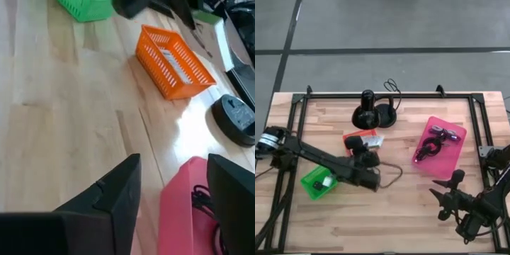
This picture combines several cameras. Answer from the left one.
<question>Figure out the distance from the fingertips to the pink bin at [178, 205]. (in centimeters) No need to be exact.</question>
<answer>15</answer>
